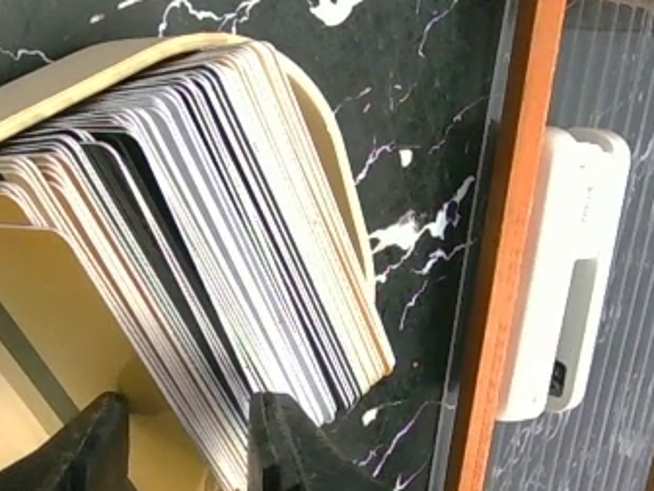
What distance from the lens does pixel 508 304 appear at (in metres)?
0.264

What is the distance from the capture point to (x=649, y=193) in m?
0.356

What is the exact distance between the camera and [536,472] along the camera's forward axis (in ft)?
1.161

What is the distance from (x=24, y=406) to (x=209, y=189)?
0.086 metres

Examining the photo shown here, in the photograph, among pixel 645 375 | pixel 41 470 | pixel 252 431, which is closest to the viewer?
pixel 41 470

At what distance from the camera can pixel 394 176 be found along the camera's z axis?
255 millimetres

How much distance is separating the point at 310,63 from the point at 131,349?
0.387 feet

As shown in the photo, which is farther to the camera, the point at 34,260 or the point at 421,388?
the point at 421,388

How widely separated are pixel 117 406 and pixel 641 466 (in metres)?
0.353

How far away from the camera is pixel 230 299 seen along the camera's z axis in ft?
0.463

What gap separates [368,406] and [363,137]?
0.308ft

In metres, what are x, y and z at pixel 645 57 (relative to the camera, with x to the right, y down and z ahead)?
(0.125, -0.074, 0.329)

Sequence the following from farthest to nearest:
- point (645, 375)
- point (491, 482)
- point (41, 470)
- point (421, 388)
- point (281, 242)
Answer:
point (645, 375) → point (491, 482) → point (421, 388) → point (281, 242) → point (41, 470)

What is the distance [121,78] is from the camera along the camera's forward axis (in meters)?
0.138

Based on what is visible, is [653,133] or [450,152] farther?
[653,133]

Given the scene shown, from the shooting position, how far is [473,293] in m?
0.295

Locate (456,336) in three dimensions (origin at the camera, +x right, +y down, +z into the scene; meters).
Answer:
(0.048, 0.034, 0.293)

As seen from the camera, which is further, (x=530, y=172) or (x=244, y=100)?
(x=530, y=172)

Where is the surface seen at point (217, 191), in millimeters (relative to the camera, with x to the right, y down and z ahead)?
(-20, -9, 136)

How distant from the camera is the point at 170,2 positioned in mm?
190

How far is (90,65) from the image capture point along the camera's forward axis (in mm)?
145

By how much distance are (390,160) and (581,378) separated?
11.7 centimetres
